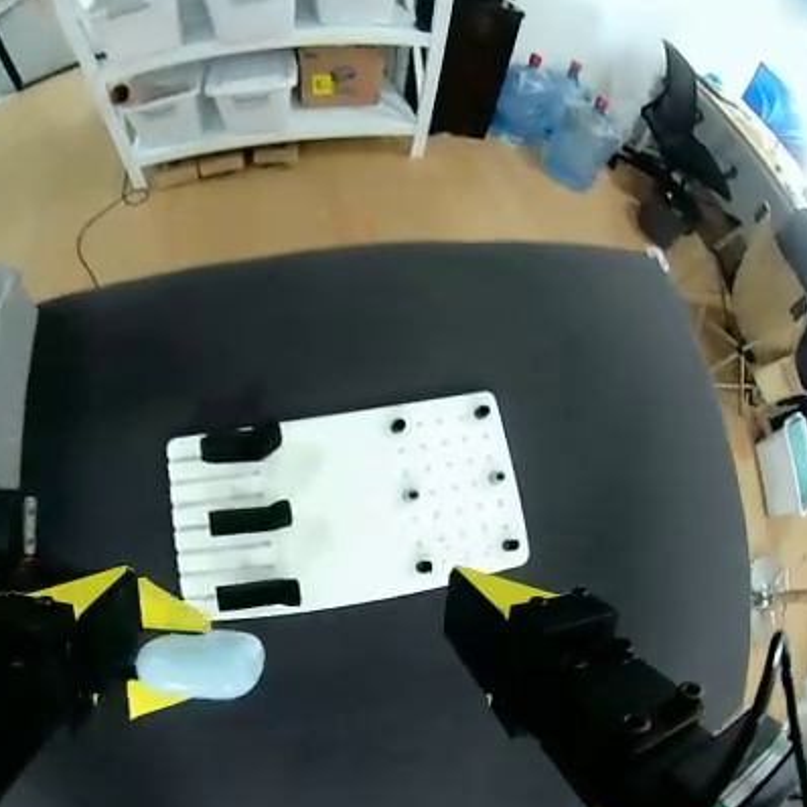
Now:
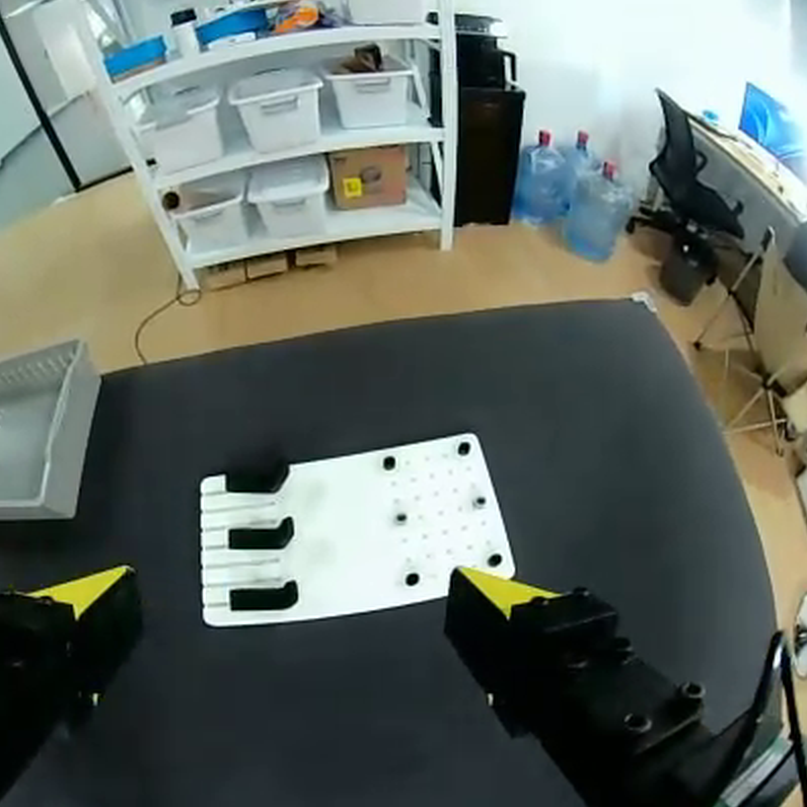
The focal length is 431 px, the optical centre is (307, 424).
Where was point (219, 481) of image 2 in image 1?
[192, 444]
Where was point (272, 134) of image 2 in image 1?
[240, 24]
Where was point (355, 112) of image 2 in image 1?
[336, 8]
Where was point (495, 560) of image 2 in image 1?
[511, 546]
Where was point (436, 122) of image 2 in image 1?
[423, 27]
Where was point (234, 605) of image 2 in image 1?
[221, 602]
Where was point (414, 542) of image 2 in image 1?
[425, 522]
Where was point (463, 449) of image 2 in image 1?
[480, 411]
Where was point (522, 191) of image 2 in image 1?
[504, 109]
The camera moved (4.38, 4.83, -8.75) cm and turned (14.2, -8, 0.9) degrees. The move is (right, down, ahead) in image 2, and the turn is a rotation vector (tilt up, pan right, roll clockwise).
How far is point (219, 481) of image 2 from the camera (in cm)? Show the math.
Same point in image 1: (192, 444)
Lens distortion: small
Without the rotation = (192, 444) rotated by (-14.2, 8, -0.9) degrees = (252, 554)
Shift in y = 554 − 481 = 73 px
Pixels from centre = 554 − 424 = 130 px
Depth = (focal length × move down − pixels from centre × move ahead) ÷ shift = (431 × 4.83 − 130 × (-8.75)) ÷ 73 = (2081.73 − (-1137.5)) ÷ 73 = 3219.23 ÷ 73 = 44.1 cm
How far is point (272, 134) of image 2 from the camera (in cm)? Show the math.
Same point in image 1: (240, 24)
Lens distortion: too large to triangulate
Estimated depth ≈ 119.7 cm
